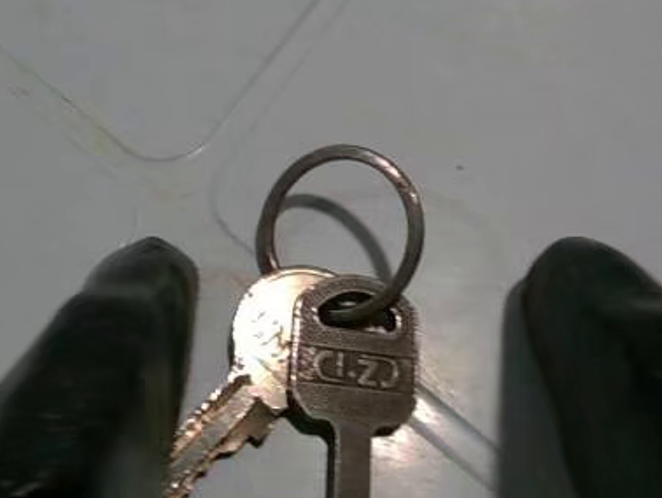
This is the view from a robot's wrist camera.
estimated depth of the keys at (x=323, y=353):
3.9 in.
estimated depth of the spot at (x=400, y=181):
4.6 in.
estimated depth of the spot at (x=380, y=495):
3.9 in.
estimated depth of the spot at (x=442, y=383):
4.1 in.
